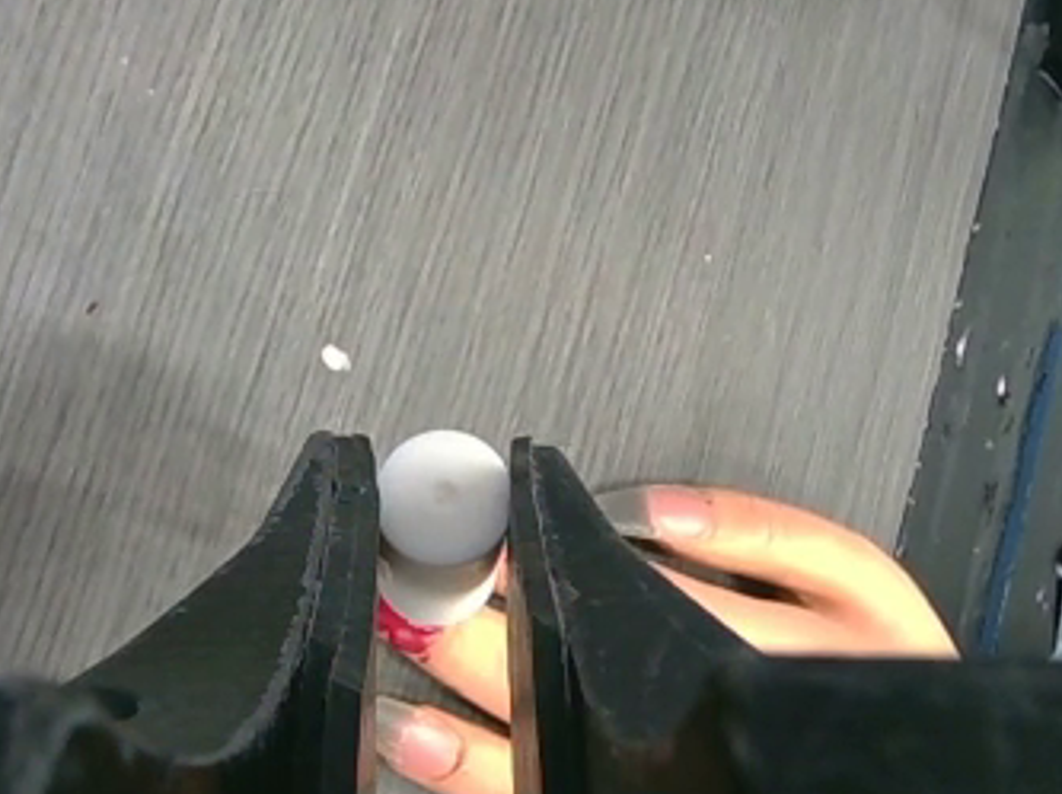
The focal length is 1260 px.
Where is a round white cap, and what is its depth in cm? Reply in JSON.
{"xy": [444, 483], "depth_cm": 13.0}
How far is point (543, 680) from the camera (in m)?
0.081
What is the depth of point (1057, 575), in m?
0.388
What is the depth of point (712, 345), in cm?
26.6
